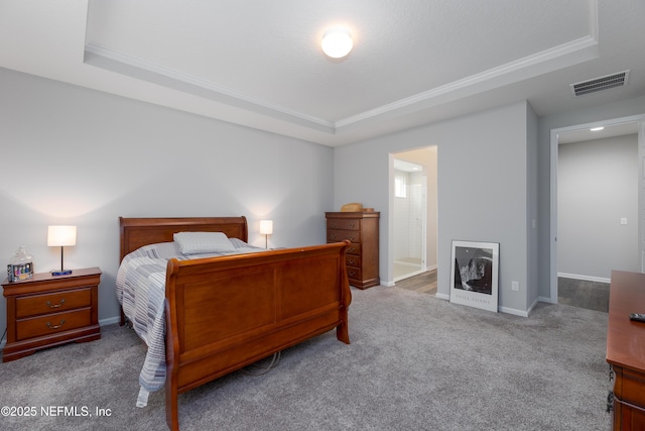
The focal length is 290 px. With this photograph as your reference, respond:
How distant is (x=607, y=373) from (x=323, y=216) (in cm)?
400

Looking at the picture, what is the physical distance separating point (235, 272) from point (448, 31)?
8.10 ft

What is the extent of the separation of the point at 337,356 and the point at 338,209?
3.33m

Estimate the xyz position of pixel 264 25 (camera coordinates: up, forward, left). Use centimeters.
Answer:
(149, 224, 45)

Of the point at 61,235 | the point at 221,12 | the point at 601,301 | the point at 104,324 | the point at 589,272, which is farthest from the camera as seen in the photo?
the point at 589,272

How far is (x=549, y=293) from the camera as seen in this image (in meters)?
3.74

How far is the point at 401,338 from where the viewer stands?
2.71 metres

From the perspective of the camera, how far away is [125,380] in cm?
203

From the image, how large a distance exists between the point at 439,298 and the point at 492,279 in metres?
0.77

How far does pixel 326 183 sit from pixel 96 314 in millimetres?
3783

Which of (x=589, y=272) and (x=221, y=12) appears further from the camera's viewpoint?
(x=589, y=272)

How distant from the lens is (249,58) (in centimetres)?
271

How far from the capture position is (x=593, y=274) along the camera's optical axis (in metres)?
4.78

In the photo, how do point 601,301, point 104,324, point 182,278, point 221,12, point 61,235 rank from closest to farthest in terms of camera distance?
point 182,278, point 221,12, point 61,235, point 104,324, point 601,301

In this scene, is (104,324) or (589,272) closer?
(104,324)

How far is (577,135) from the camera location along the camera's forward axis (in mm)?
4477

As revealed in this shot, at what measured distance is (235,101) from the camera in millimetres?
3480

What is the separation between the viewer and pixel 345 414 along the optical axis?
1689 mm

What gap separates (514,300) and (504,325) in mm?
502

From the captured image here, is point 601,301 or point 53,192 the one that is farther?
point 601,301

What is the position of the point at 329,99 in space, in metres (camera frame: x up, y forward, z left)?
(1.49, 3.68, -0.08)

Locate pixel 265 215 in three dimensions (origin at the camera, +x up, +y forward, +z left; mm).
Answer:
(0, 4469, 891)

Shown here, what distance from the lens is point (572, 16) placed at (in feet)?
6.94
